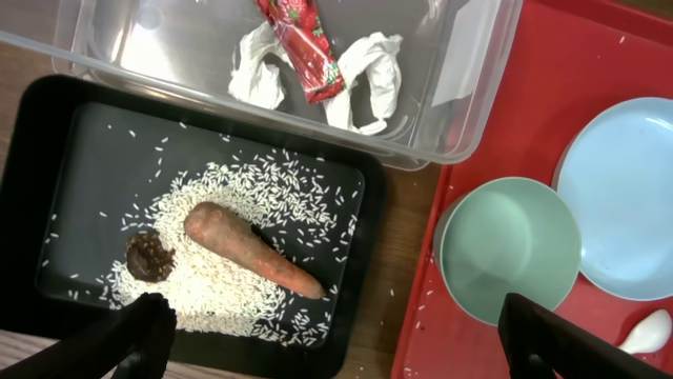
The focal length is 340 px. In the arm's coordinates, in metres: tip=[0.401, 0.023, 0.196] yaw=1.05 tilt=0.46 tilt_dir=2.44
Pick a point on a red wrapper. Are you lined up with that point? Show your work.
Red wrapper: pixel (305, 47)
Spot straight below the gripper: (314, 228)
Error right in the picture: about -0.010 m
Error up in the picture: about 0.143 m
Picture right, in the arm's axes = (cos(yaw), sin(yaw)) = (cos(1.05), sin(1.05)) = (0.498, 0.867)
Picture up, in the arm's axes = (-sin(yaw), cos(yaw)) = (-0.867, 0.498)
Move = error right * picture right + error up * picture up = -0.010 * (0.498, 0.867) + 0.143 * (-0.867, 0.498) = (-0.129, 0.063) m
New position = tip + move = (0.401, 0.023) + (-0.129, 0.063) = (0.272, 0.086) m
Length of the move = sqrt((-0.129)^2 + 0.063^2) = 0.144 m
Lined up (within 0.02 m)? 0.144 >= 0.02, so no
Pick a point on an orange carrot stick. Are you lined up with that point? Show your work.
Orange carrot stick: pixel (252, 247)
Spot straight below the gripper: (314, 228)
Error right in the picture: about -0.048 m
Error up in the picture: about -0.011 m
Picture right, in the arm's axes = (cos(yaw), sin(yaw)) = (cos(1.05), sin(1.05)) = (0.498, 0.867)
Picture up, in the arm's axes = (-sin(yaw), cos(yaw)) = (-0.867, 0.498)
Move = error right * picture right + error up * picture up = -0.048 * (0.498, 0.867) + (-0.011) * (-0.867, 0.498) = (-0.014, -0.047) m
New position = tip + move = (0.401, 0.023) + (-0.014, -0.047) = (0.387, -0.024) m
Length of the move = sqrt((-0.014)^2 + (-0.047)^2) = 0.049 m
Lined up (within 0.02 m)? 0.049 >= 0.02, so no
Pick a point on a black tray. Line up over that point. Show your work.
Black tray: pixel (63, 158)
Spot straight below the gripper: (314, 228)
Error right in the picture: about -0.204 m
Error up in the picture: about 0.057 m
Picture right, in the arm's axes = (cos(yaw), sin(yaw)) = (cos(1.05), sin(1.05)) = (0.498, 0.867)
Picture up, in the arm's axes = (-sin(yaw), cos(yaw)) = (-0.867, 0.498)
Move = error right * picture right + error up * picture up = -0.204 * (0.498, 0.867) + 0.057 * (-0.867, 0.498) = (-0.151, -0.148) m
New position = tip + move = (0.401, 0.023) + (-0.151, -0.148) = (0.250, -0.125) m
Length of the move = sqrt((-0.151)^2 + (-0.148)^2) = 0.211 m
Already lined up (within 0.02 m)? 0.211 >= 0.02, so no
